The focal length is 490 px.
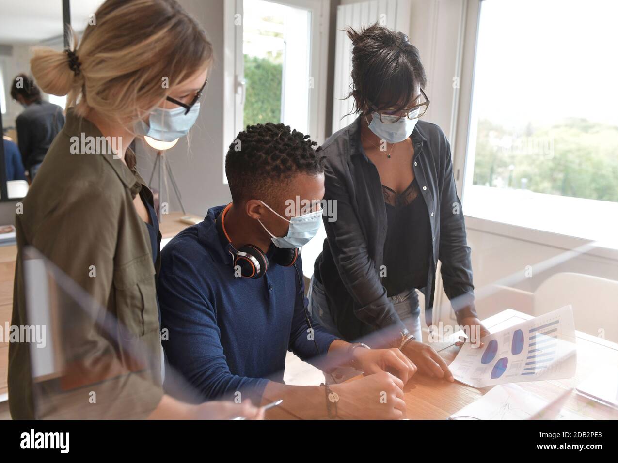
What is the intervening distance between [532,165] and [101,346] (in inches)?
99.6

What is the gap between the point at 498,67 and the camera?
8.81 ft

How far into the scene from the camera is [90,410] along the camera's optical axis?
741mm

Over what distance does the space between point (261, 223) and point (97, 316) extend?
1.62 ft

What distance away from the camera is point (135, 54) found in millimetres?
746

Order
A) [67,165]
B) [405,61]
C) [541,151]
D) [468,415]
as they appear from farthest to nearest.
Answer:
[541,151]
[405,61]
[468,415]
[67,165]

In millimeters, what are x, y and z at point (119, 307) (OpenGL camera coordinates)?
(-298, -119, -764)

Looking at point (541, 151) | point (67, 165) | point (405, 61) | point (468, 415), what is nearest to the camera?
point (67, 165)

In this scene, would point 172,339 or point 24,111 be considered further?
point 24,111

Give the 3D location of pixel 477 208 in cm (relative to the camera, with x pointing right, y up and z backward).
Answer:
(101, 14, -290)

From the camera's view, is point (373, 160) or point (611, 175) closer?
point (373, 160)

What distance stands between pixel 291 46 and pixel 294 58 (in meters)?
0.08

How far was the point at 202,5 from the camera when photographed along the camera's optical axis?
2.68 meters

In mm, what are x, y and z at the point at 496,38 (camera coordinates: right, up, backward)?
(1032, 1066, -2665)

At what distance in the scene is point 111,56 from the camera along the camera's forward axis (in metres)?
0.75

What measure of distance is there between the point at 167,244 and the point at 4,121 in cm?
157

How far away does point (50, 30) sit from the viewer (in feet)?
7.20

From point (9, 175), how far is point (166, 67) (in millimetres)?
1836

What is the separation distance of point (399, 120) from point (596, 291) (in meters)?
1.15

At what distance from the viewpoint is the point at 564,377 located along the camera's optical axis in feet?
3.53

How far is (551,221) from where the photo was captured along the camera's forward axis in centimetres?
259

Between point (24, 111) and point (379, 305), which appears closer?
point (379, 305)

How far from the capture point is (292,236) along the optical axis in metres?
1.18
